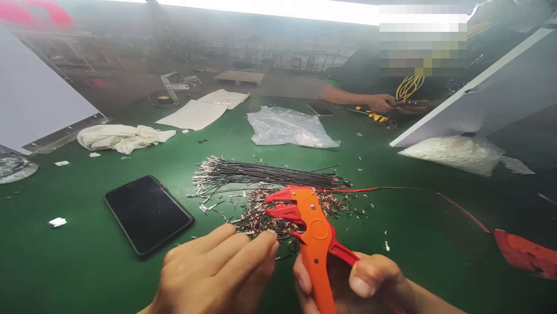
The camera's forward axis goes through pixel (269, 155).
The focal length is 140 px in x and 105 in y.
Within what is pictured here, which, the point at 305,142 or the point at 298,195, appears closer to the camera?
the point at 298,195

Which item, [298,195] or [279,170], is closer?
[298,195]

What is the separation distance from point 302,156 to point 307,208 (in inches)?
9.42

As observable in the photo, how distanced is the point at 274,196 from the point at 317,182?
175 millimetres

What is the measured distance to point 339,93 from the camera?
669 millimetres

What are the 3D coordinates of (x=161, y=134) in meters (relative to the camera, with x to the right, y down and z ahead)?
(-0.314, -0.082, 0.400)

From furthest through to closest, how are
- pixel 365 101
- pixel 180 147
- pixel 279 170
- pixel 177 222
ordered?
pixel 365 101 → pixel 180 147 → pixel 279 170 → pixel 177 222

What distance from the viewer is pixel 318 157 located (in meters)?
0.384

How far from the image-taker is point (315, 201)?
17.1 centimetres

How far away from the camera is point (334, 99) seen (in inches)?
27.21

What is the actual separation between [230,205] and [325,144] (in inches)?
12.47

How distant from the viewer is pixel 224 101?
0.639m

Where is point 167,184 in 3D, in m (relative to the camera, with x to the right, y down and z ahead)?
(-0.212, 0.080, 0.287)

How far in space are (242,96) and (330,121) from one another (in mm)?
458

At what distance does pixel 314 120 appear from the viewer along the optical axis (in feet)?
1.737

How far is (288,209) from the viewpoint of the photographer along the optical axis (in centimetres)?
15.7

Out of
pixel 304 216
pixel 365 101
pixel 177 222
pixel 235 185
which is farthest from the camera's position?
pixel 365 101

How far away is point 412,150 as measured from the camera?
0.408 metres

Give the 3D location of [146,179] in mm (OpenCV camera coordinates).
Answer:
(-249, 63, 278)

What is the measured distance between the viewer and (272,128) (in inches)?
16.87

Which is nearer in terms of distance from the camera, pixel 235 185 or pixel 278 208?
pixel 278 208

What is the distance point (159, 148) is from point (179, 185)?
6.93 inches

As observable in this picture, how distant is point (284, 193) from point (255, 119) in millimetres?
347
